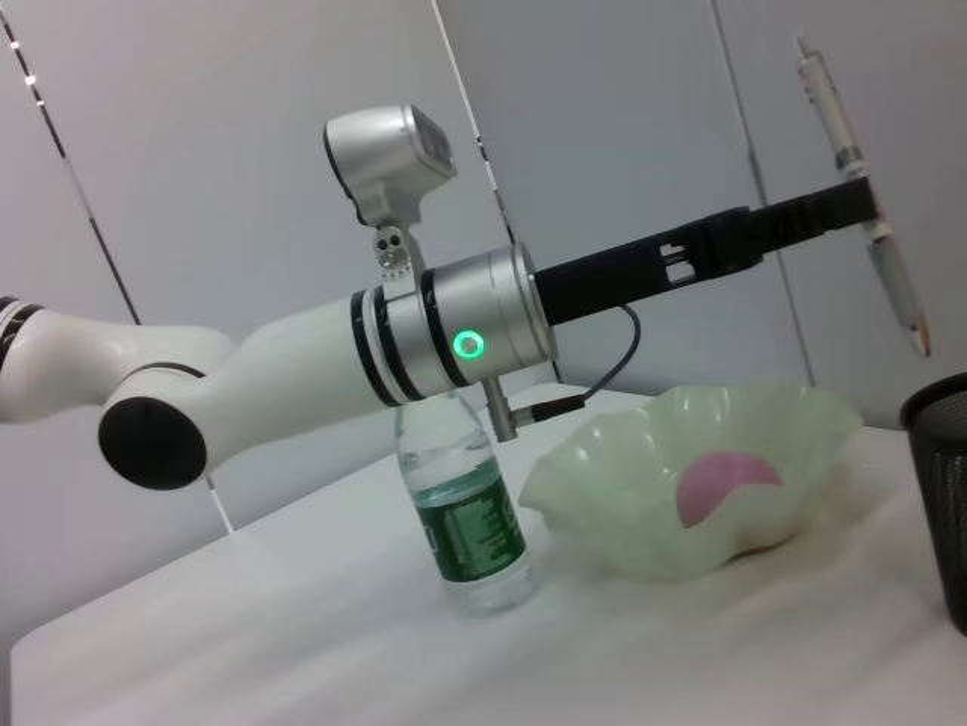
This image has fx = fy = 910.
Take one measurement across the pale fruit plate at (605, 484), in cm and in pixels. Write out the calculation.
Physical size ≈ 19.6 cm
Edge pixels: (552, 529), (859, 420)
Apparent size = √((859 - 552)² + (529 - 420)²) = 326 px
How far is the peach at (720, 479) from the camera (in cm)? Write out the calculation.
Physical size ≈ 5.7 cm
Edge pixels: (677, 501), (762, 460)
Apparent size = √((762 - 677)² + (501 - 460)²) = 94 px
Distance from the camera = focal length · physical size / apparent size = 910 · 5.7 / 94 = 55.2 cm
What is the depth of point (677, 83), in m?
0.703
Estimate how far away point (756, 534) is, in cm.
52.7
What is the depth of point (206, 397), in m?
0.427
